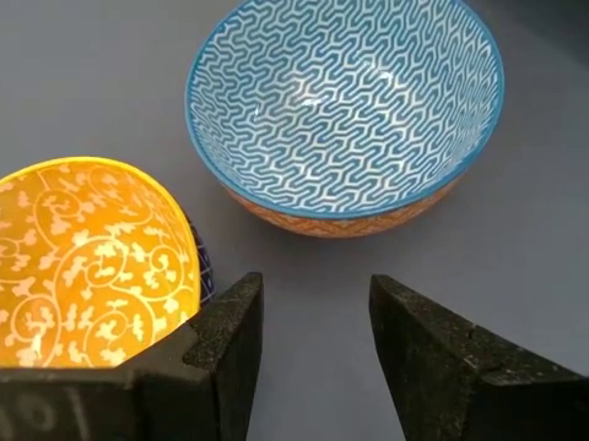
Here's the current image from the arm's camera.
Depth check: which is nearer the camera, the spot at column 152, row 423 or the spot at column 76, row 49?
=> the spot at column 152, row 423
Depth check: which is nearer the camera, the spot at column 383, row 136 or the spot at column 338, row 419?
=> the spot at column 338, row 419
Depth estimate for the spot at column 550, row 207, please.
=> 18.3 cm
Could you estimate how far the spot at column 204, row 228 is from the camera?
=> 20.2 cm
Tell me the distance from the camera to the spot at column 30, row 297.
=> 17.1 cm
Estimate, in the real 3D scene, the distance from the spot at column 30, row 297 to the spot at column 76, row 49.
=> 18.8 cm
